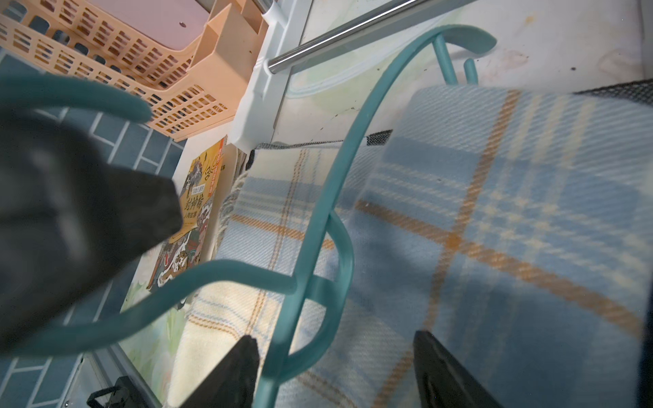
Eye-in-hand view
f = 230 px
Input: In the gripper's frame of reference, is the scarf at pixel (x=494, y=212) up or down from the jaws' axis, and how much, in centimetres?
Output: 3.9 cm up.
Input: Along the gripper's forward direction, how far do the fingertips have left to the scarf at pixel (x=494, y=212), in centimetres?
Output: Approximately 3.6 cm.
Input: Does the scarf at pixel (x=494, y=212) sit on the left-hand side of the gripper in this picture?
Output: no
